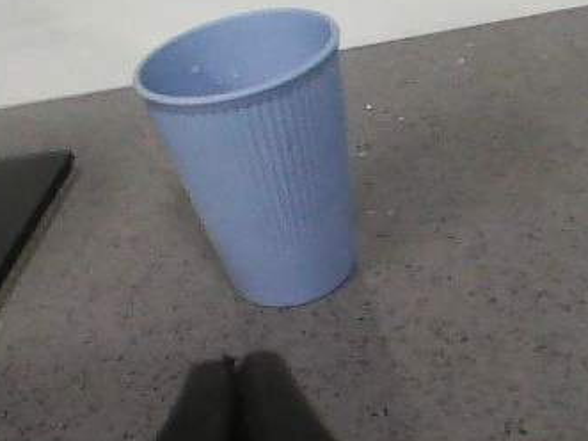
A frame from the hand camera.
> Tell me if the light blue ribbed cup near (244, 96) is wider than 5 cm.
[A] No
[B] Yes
[B]
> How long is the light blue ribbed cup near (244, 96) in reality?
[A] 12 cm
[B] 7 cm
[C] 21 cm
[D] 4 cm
[A]
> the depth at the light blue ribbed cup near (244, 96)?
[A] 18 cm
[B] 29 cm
[B]
